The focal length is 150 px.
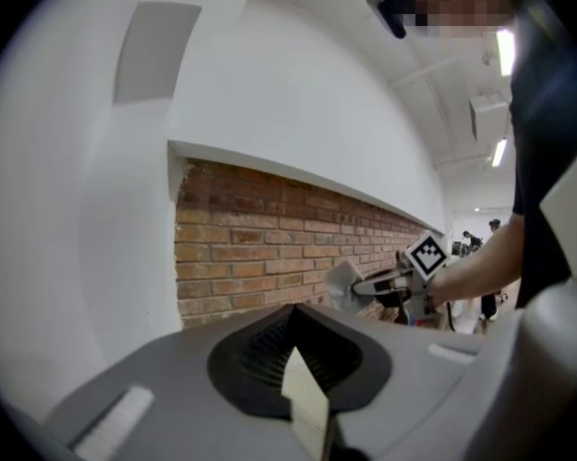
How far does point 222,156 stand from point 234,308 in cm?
49.5

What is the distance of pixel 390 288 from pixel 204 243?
51.0 centimetres

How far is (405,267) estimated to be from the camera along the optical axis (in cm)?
23.6

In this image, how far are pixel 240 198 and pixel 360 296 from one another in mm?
465

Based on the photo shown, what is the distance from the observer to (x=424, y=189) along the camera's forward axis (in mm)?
1470

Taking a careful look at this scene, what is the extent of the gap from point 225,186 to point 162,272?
0.326 metres

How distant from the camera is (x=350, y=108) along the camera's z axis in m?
0.648

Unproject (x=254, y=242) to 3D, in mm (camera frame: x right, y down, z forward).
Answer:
(-122, 41, 534)

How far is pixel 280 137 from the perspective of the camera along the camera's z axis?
424 mm

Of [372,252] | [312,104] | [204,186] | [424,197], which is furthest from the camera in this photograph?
[424,197]

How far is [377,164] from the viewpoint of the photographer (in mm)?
745

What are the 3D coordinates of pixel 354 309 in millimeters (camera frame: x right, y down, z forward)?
(142, 169, 287)

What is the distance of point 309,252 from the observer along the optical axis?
662mm

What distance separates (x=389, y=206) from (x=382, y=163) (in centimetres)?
28.4

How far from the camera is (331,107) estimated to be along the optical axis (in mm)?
563

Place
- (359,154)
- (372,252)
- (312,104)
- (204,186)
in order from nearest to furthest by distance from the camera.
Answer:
(204,186) < (312,104) < (359,154) < (372,252)

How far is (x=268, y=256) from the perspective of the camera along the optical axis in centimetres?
55.9

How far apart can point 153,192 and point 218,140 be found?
20.0cm

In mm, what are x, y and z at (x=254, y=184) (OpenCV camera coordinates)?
(-125, -169, 539)

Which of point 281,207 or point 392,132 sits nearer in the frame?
point 281,207

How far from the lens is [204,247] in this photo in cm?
44.6

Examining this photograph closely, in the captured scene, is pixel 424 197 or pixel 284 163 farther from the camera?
pixel 424 197

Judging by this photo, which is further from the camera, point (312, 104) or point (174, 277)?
point (312, 104)
